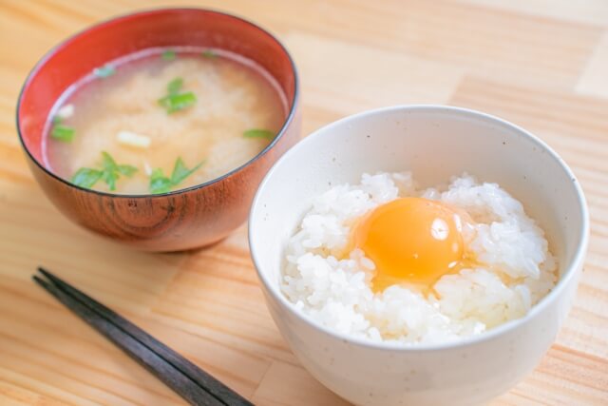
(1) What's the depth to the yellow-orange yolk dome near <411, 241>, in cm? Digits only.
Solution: 40.1
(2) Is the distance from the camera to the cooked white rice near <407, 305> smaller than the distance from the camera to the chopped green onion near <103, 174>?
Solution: Yes.
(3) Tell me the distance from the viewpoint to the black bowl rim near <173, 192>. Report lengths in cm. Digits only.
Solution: 43.3
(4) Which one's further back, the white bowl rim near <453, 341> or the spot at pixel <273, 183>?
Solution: spot at pixel <273, 183>
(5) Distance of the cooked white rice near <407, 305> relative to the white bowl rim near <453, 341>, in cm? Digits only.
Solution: 3.5
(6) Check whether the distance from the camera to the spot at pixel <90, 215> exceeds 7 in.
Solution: Yes.
